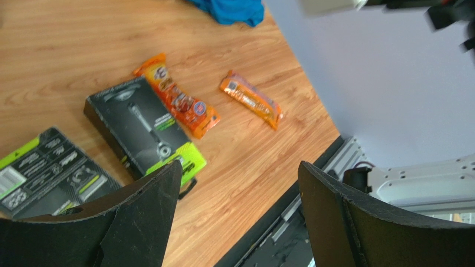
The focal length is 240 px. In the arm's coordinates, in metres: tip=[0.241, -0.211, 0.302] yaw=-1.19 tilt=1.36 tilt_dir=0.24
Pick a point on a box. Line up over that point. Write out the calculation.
Box: pixel (126, 111)
Where the gripper would land: (134, 215)
Error right in the image ≈ -0.050 m
Error up in the image ≈ 0.139 m
Image right, in the arm's axes = (cos(yaw), sin(yaw)) = (cos(-1.19), sin(-1.19)) = (0.372, -0.928)
Image up, in the arm's axes = (-sin(yaw), cos(yaw)) = (0.928, 0.372)
Move = error right · image right + error up · image up = -0.050 · (0.372, -0.928) + 0.139 · (0.928, 0.372) = (0.110, 0.098) m
Goal = tip + move = (0.241, -0.211) + (0.110, 0.098) = (0.351, -0.113) m
Length of the move = √(0.110² + 0.098²) = 0.147 m
Lined up before the move (within 0.02 m)? 0.147 ≥ 0.02, so no
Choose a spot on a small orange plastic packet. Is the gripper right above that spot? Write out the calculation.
Small orange plastic packet: pixel (236, 86)
Where the gripper would land: (134, 215)
Error right in the image ≈ 0.163 m
Error up in the image ≈ 0.295 m
Image right, in the arm's axes = (cos(yaw), sin(yaw)) = (cos(-1.19), sin(-1.19)) = (0.372, -0.928)
Image up, in the arm's axes = (-sin(yaw), cos(yaw)) = (0.928, 0.372)
Move = error right · image right + error up · image up = 0.163 · (0.372, -0.928) + 0.295 · (0.928, 0.372) = (0.334, -0.042) m
Goal = tip + move = (0.241, -0.211) + (0.334, -0.042) = (0.575, -0.253) m
Length of the move = √(0.334² + (-0.042)²) = 0.337 m
Lined up (within 0.02 m)? 0.337 ≥ 0.02, so no
